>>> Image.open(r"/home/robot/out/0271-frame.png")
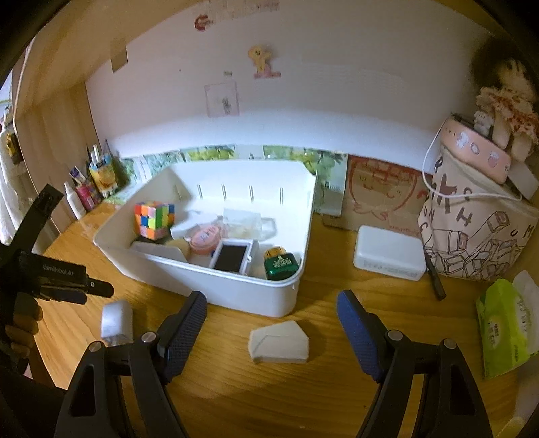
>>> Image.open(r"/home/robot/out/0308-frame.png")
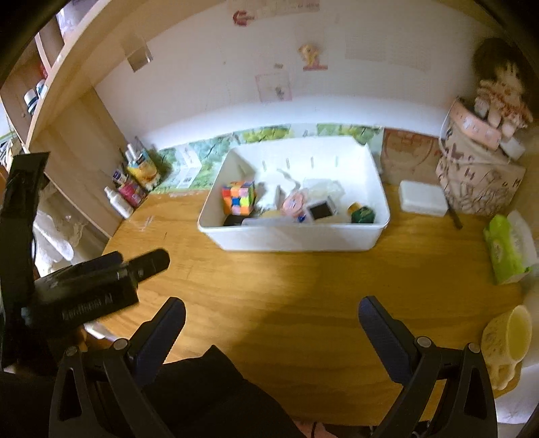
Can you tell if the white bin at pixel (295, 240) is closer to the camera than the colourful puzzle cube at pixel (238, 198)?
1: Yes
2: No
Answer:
1: Yes
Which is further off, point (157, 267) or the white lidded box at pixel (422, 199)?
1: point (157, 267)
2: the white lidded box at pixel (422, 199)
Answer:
2: the white lidded box at pixel (422, 199)
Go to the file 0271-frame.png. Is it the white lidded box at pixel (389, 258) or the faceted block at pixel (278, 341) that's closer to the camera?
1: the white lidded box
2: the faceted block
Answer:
2: the faceted block
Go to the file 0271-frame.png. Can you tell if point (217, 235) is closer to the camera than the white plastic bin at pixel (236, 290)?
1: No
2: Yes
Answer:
1: No
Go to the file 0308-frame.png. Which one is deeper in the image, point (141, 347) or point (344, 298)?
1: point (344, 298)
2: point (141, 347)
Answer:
1: point (344, 298)
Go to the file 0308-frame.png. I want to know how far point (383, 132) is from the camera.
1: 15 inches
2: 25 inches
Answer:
1: 15 inches
